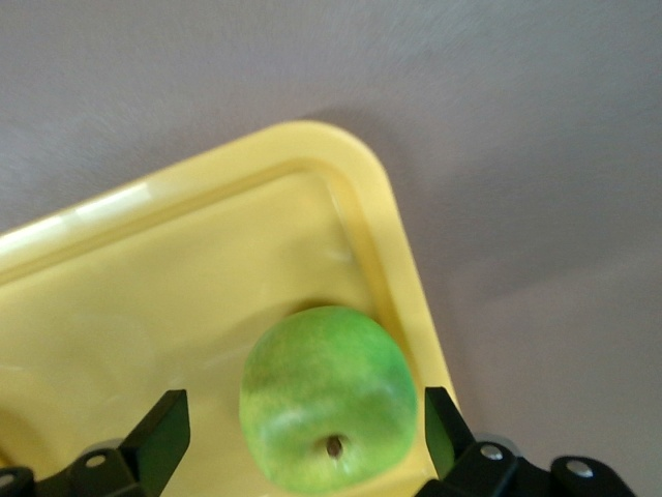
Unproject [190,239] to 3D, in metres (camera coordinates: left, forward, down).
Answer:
(0.070, 0.198, -0.005)

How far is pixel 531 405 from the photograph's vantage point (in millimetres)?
255

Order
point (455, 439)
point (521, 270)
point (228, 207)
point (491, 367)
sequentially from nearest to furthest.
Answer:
point (455, 439) < point (228, 207) < point (521, 270) < point (491, 367)

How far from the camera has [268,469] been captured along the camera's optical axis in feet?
0.55

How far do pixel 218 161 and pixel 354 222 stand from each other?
66mm

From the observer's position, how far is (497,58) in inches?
7.01

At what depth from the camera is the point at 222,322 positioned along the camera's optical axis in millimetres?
216

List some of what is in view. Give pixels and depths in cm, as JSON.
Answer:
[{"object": "tray floor", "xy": [155, 299], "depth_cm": 20.9}, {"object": "green apple", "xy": [329, 399], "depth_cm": 15.8}]

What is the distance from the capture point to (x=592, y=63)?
0.594ft

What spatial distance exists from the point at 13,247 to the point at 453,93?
209mm

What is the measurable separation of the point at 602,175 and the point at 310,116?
0.15 metres

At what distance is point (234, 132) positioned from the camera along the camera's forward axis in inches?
7.22

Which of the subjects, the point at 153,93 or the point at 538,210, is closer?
the point at 153,93

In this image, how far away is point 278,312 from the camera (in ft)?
0.70

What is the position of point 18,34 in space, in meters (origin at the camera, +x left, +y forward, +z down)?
(0.130, 0.164, -0.089)

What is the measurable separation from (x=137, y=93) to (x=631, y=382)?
326 millimetres

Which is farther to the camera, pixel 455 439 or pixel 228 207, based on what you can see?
pixel 228 207

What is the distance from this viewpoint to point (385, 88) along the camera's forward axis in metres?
0.18
